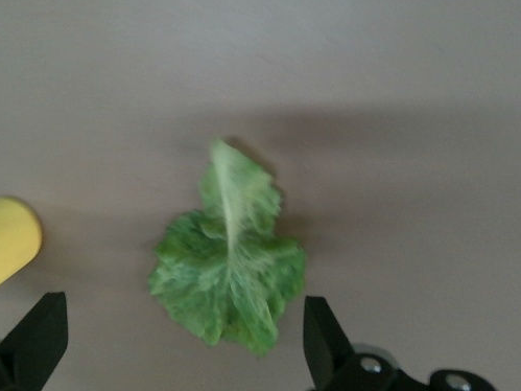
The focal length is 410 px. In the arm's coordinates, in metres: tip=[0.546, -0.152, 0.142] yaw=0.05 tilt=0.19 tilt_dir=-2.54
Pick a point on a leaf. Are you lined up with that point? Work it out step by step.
Leaf: at (226, 277)
Going straight down, the gripper lands at: (226, 208)
Offset right in the image: about -0.003 m
Offset up in the image: about -0.061 m
Image right, in the arm's axes = (cos(yaw), sin(yaw)) = (cos(0.05), sin(0.05)) = (0.999, 0.050)
Image up, in the arm's axes = (-sin(yaw), cos(yaw)) = (-0.050, 0.999)
Move = offset right * image right + offset up * image up = -0.003 * (0.999, 0.050) + (-0.061) * (-0.050, 0.999) = (0.000, -0.061) m
Target = tip + move = (0.546, -0.152) + (0.000, -0.061) = (0.546, -0.213) m
Length of the move = sqrt(0.000^2 + (-0.061)^2) = 0.061 m
Lined up (within 0.02 m)? 0.061 >= 0.02, so no
